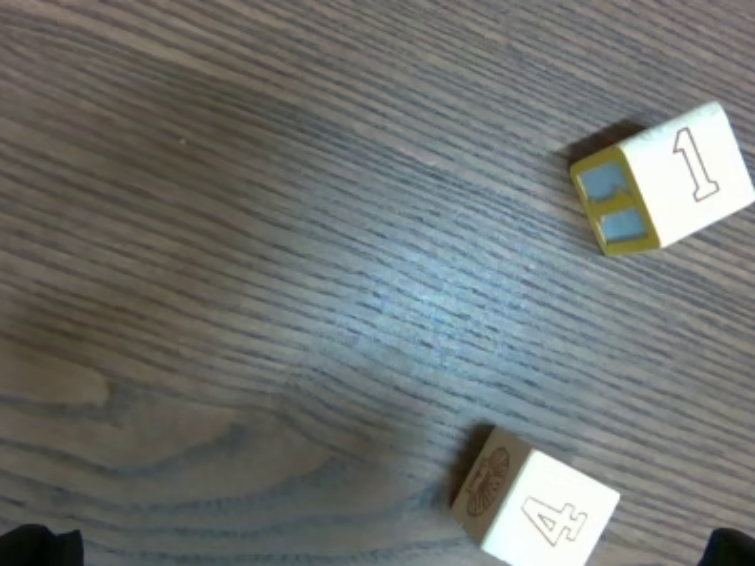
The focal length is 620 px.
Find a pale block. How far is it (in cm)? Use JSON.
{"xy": [534, 507], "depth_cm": 16.2}
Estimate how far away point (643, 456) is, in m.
0.199
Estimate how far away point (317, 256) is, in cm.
18.0
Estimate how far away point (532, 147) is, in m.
0.187
